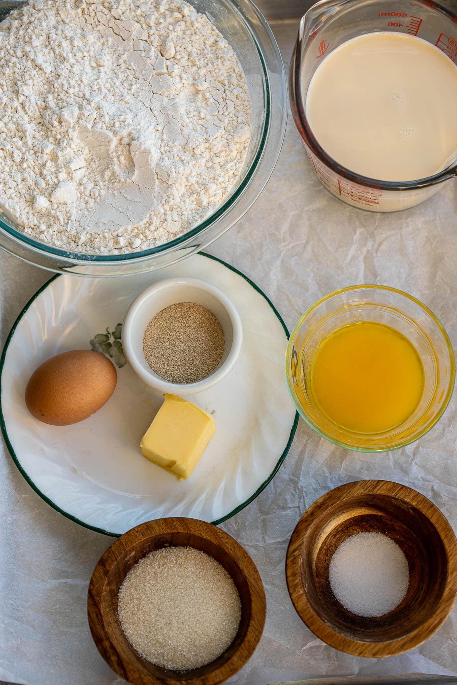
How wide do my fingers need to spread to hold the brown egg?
0.041 m
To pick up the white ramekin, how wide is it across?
0.073 m
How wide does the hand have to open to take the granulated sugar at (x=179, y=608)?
0.071 m
